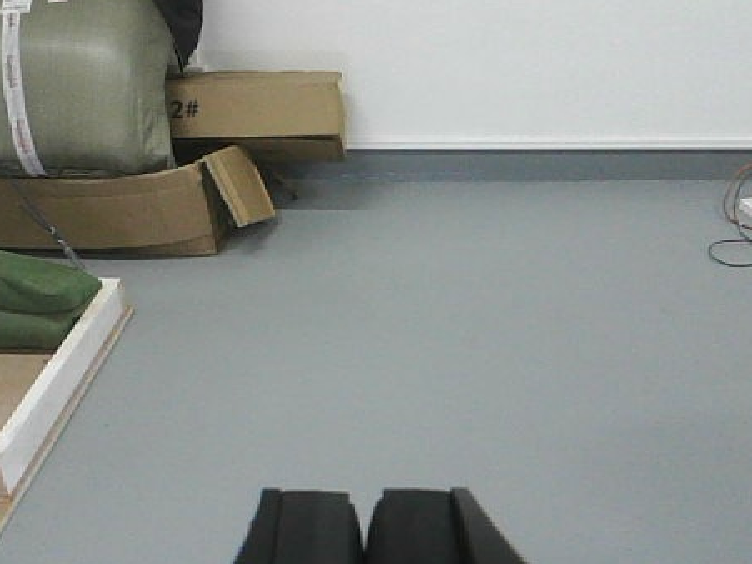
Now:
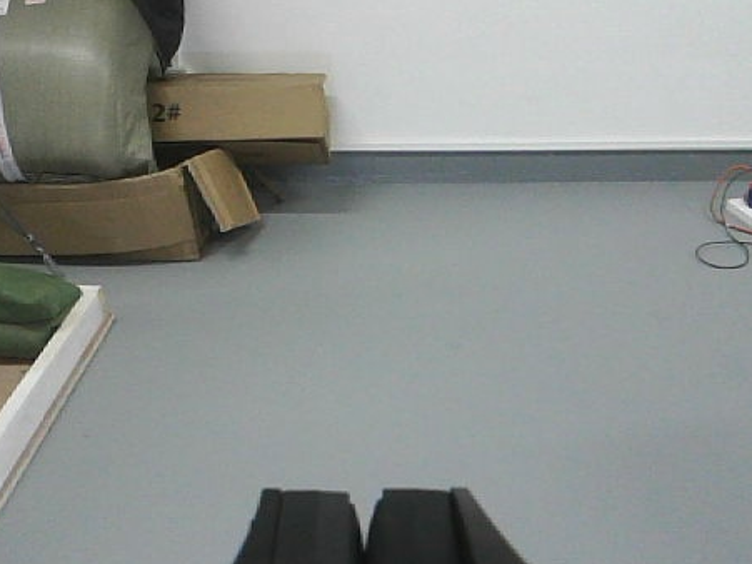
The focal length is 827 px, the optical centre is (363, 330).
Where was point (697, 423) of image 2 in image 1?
[707, 416]
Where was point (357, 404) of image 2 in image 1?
[371, 396]
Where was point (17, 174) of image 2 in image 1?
[39, 169]
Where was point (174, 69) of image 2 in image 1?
[192, 67]
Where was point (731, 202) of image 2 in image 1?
[743, 201]
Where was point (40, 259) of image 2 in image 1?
[62, 252]
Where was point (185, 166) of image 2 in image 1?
[203, 162]
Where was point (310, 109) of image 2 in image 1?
[327, 107]
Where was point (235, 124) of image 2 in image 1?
[253, 121]
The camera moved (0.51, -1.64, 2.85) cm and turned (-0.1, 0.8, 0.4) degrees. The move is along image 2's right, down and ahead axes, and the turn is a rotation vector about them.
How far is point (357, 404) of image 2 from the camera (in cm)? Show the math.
Match in image 1: (371, 396)
Lens distortion: small
With the camera's turn undone = (371, 396) rotated by (0.1, -0.8, -0.4) degrees = (360, 395)
Shift in y = 395 - 404 = -9 px, too small to triangulate
Estimated depth ~ 165.7 cm
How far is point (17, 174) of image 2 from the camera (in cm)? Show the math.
Match in image 1: (39, 169)
Lens distortion: small
With the camera's turn undone = (39, 169) rotated by (0.1, -0.8, -0.4) degrees = (24, 169)
Shift in x = 24 - 17 = 7 px, too small to triangulate
Estimated depth ~ 205.7 cm
